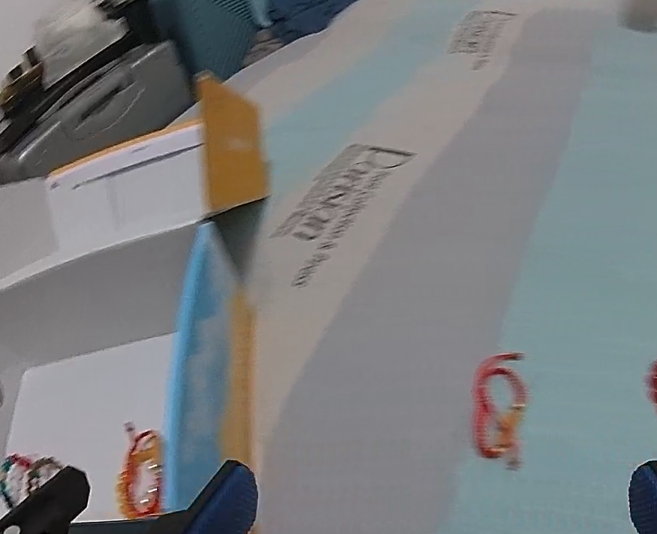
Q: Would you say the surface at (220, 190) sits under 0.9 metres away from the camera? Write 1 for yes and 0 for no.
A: 1
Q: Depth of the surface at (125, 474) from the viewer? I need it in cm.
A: Estimated at 35.2 centimetres.
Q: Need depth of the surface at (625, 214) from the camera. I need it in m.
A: 0.442 metres or so.
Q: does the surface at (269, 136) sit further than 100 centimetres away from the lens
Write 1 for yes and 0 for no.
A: 0
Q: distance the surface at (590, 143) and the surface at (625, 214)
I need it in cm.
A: Close to 16.2 centimetres.
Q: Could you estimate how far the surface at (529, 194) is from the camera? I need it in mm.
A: It's roughly 494 millimetres from the lens.
